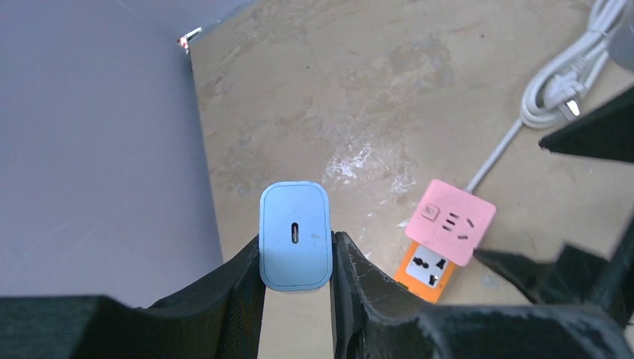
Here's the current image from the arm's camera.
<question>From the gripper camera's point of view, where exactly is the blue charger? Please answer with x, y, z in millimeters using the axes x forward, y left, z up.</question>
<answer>(123, 10, -22)</answer>
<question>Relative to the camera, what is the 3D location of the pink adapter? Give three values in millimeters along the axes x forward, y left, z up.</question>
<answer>(277, -113, -32)</answer>
